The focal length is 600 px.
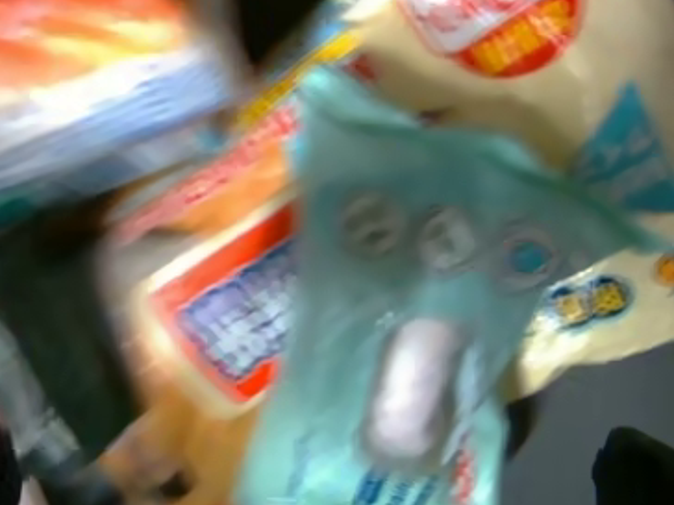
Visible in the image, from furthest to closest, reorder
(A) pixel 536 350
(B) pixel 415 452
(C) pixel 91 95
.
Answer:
(A) pixel 536 350 > (B) pixel 415 452 > (C) pixel 91 95

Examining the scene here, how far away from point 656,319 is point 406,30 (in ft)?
0.30

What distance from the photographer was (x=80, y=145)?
0.13 meters

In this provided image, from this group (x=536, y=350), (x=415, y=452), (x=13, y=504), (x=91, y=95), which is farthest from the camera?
(x=536, y=350)

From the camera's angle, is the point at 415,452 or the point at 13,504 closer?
the point at 13,504

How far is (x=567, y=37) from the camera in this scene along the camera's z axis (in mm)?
137

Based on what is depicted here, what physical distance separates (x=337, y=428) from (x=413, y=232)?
4.9cm

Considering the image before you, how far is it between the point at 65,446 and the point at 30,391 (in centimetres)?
1.7

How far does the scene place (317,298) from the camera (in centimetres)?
13.7

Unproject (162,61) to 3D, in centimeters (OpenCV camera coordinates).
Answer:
(-3.4, -3.7, 11.5)

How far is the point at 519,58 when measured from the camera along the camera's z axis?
0.14 metres

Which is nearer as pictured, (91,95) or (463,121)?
(91,95)

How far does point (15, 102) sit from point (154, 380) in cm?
7.9

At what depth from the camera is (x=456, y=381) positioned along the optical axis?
0.450 feet

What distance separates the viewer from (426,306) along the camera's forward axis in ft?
0.44

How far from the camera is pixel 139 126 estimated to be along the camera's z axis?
12.6cm

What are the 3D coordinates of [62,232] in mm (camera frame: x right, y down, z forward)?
(-72, -5, 153)

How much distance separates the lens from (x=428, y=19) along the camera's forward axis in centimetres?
14.1

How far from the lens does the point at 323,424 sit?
0.14 meters

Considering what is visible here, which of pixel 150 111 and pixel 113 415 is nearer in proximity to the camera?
pixel 150 111

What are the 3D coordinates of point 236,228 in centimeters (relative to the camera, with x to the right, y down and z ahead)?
(-2.5, -0.6, 14.9)

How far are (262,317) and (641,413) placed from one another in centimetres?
11.7

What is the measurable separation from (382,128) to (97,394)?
0.10 m
